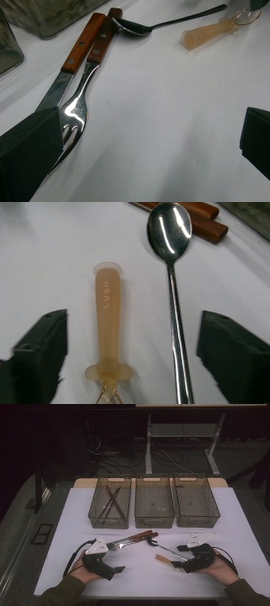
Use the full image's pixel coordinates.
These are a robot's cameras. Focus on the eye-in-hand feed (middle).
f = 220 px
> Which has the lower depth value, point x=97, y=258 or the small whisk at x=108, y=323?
small whisk at x=108, y=323
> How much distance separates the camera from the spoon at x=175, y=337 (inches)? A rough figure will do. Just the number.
6
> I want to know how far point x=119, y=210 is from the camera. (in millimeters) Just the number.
211
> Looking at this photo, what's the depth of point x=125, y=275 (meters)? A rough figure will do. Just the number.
0.17
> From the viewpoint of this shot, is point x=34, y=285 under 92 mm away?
No.
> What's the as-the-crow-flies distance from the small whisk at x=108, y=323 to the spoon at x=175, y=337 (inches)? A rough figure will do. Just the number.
2
